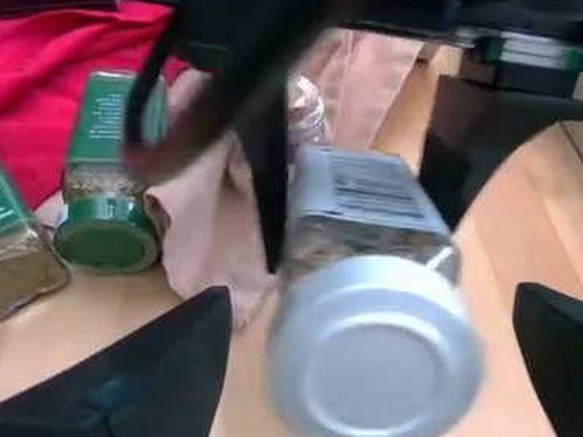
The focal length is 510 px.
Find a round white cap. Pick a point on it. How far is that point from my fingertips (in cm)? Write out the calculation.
Where the fingertips would meet: at (374, 308), depth ≈ 10.9 cm
Round white cap: at (376, 360), depth ≈ 9.9 cm
Ahead = object depth - fingertip depth = 9.9 - 10.9 = -1.0 cm
Right of the fingertips ≈ -0.1 cm
Down from the fingertips ≈ 0.9 cm
Distance = sqrt(ahead^2 + right^2 + down^2) = sqrt((-1.0)^2 + (-0.1)^2 + 0.9^2) = 1.3 cm
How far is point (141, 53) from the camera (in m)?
0.340
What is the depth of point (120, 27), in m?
0.339
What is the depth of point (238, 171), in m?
0.277
